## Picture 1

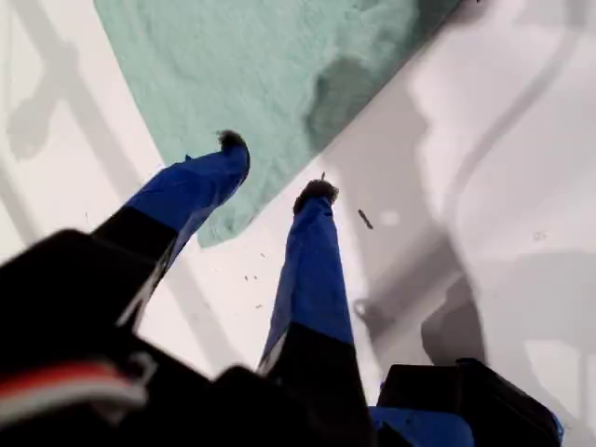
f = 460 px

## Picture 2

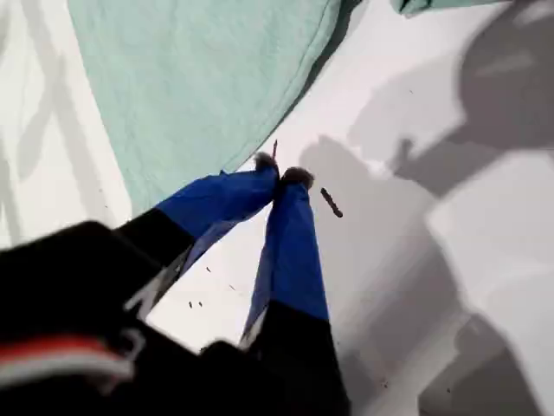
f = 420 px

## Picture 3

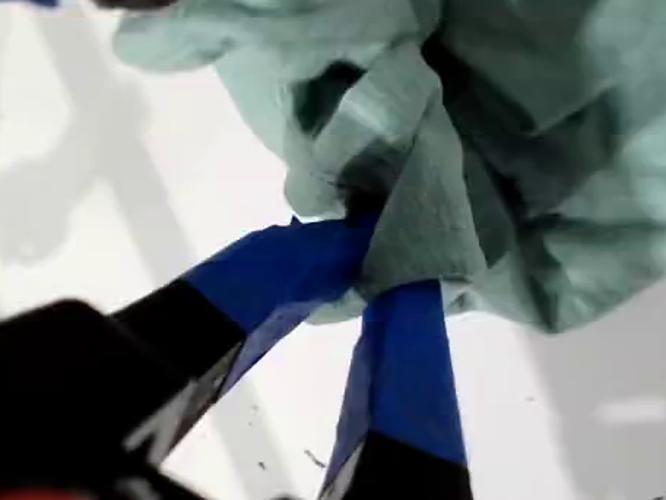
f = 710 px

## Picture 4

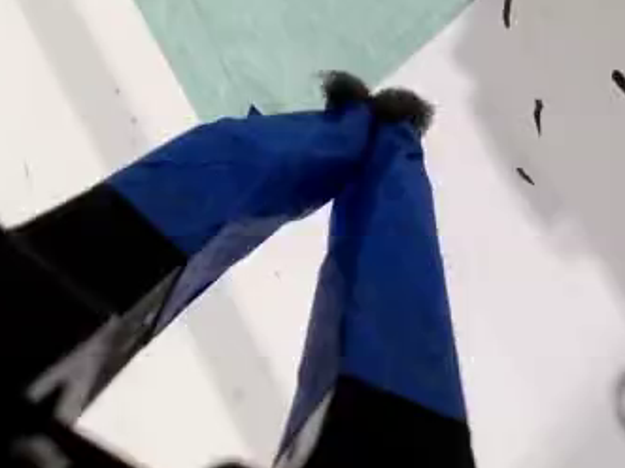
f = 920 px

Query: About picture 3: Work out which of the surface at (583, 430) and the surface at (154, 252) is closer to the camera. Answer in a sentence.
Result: The surface at (583, 430) is closest.
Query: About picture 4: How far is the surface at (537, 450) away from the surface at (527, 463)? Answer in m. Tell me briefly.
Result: About 0.006 meters, straight-line.
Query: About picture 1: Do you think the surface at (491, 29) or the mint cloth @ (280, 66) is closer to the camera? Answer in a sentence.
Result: The surface at (491, 29) is the nearer one.
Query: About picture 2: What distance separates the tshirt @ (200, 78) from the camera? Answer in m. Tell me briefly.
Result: Looks like 0.251 meters.
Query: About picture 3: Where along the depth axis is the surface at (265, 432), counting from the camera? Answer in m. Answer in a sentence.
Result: The depth is 0.324 meters.
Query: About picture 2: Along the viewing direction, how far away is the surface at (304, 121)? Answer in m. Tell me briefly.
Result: Close to 0.214 meters.
